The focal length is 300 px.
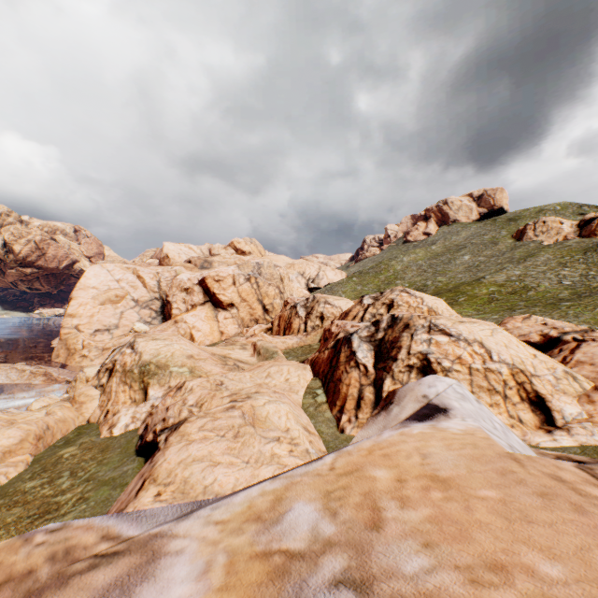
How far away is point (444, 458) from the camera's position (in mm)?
3543

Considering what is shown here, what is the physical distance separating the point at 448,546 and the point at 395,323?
1911 centimetres

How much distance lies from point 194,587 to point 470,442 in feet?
11.0

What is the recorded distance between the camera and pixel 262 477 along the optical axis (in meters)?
12.0

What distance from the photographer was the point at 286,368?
23.3 metres

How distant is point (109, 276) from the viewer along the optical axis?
66.4 metres

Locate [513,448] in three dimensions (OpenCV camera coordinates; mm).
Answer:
(3348, 2327, 4668)

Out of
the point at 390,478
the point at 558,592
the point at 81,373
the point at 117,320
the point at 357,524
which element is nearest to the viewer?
the point at 558,592

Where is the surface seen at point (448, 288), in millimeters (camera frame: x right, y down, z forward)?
(28793, -2063, 57406)

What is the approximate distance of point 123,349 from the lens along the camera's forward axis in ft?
91.9

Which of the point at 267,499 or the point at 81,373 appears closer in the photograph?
the point at 267,499

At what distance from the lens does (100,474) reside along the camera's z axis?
640 inches

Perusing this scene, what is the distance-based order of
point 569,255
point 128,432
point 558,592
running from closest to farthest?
point 558,592
point 128,432
point 569,255

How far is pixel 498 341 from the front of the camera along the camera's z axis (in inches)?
659

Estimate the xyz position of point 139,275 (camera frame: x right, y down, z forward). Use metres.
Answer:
(-36.33, -5.43, 68.19)

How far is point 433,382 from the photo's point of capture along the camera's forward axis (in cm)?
685

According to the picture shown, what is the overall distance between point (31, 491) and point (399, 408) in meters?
20.3

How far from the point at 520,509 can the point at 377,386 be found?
50.6ft

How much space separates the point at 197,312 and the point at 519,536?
6410 cm

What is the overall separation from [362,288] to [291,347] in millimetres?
38840

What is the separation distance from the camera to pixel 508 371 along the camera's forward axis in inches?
594

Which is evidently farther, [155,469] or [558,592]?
[155,469]

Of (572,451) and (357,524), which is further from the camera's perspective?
(572,451)
